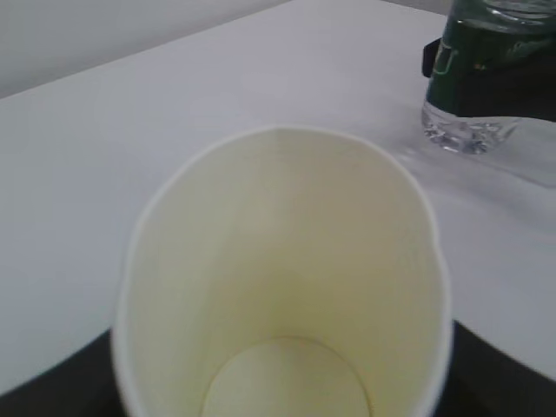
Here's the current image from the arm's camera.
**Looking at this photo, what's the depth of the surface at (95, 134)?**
Its depth is about 32.5 cm.

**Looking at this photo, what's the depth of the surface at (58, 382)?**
Its depth is about 7.1 cm.

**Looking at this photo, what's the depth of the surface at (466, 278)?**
Its depth is about 23.4 cm.

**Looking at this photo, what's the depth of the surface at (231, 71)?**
Its depth is about 42.9 cm.

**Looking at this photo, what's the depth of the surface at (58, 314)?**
Its depth is about 20.3 cm.

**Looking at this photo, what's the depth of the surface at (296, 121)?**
Its depth is about 35.9 cm.

